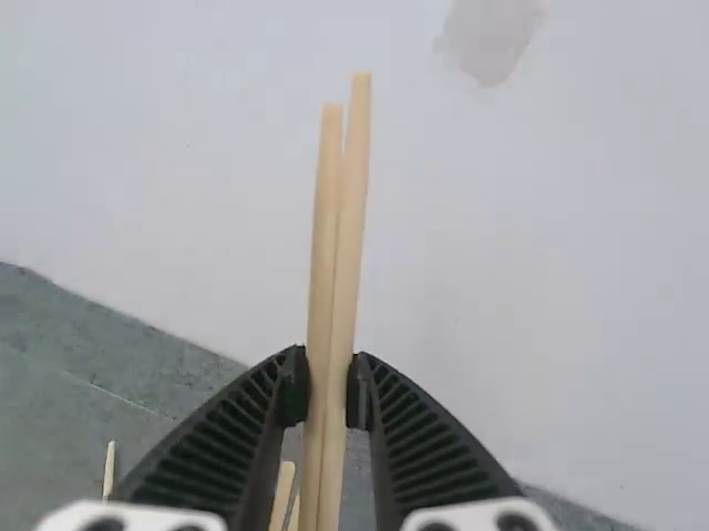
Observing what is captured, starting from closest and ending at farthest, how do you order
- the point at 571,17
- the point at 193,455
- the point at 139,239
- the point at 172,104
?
the point at 193,455, the point at 571,17, the point at 172,104, the point at 139,239

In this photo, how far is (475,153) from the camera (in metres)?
0.406

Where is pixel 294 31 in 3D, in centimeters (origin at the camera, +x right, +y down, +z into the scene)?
(-5.5, -18.1, 38.6)

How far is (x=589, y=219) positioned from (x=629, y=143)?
2.60 inches

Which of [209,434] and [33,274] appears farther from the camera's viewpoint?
[33,274]

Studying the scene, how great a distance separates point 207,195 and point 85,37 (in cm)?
15.5

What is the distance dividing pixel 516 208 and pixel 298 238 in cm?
19.4

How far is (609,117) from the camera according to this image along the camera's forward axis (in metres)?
0.388

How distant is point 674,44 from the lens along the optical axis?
365 millimetres

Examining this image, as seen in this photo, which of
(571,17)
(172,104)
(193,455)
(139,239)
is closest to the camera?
(193,455)

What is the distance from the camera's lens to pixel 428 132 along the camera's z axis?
403mm

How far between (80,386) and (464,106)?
14.81 inches

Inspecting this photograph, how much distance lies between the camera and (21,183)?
46.9 cm

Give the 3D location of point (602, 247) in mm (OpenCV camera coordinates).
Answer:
(203, -16, 429)

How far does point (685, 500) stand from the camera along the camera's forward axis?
555 millimetres

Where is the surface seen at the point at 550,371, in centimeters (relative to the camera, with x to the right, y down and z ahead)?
(18.2, 10.3, 49.2)

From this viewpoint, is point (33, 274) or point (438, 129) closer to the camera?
point (438, 129)

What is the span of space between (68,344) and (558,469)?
50.0 cm

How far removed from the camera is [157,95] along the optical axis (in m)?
0.417

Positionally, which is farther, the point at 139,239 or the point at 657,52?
the point at 139,239

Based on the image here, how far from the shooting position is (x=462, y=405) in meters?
0.522

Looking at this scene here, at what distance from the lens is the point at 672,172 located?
1.314ft

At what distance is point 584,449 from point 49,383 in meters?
0.512
